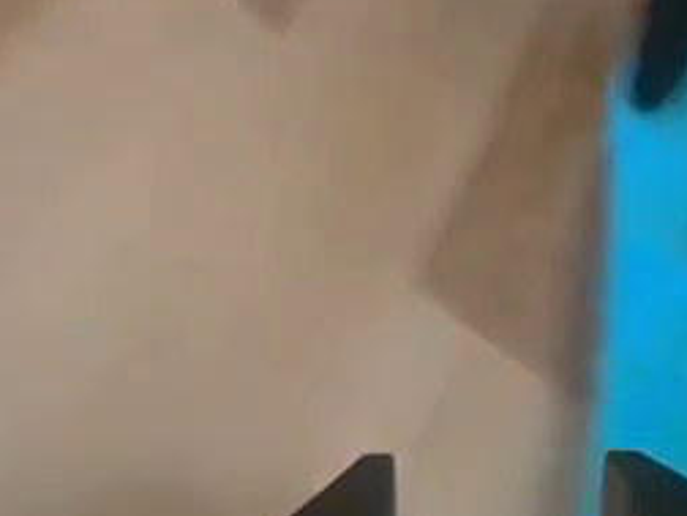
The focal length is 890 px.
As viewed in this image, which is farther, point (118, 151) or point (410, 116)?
point (410, 116)

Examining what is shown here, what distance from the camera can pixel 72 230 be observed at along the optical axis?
14.0cm

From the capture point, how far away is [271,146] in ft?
0.526

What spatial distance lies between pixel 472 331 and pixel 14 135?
86mm

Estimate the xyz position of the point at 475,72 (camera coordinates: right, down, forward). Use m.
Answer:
(0.028, -0.039, 0.188)

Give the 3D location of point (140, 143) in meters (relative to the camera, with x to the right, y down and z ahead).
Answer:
(-0.033, -0.018, 0.150)

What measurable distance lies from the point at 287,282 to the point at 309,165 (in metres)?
0.023

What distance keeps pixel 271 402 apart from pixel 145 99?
0.178ft

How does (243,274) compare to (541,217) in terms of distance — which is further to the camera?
(541,217)

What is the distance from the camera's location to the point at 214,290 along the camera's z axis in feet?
0.483

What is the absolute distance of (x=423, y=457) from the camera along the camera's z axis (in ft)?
0.508

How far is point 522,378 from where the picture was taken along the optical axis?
0.170m

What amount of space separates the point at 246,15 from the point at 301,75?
0.046ft

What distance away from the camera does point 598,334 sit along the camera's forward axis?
0.594ft

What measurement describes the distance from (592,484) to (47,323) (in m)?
0.105

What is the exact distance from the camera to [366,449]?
0.151m

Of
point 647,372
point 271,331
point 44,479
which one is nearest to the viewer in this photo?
point 44,479

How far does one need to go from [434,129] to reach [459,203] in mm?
16

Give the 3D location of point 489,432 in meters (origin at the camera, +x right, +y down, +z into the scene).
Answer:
(0.027, 0.033, 0.162)

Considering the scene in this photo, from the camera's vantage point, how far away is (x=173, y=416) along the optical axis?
138mm

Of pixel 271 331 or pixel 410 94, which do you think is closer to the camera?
pixel 271 331

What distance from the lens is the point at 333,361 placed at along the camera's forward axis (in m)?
0.153

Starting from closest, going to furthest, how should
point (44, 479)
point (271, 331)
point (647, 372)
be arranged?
point (44, 479)
point (271, 331)
point (647, 372)
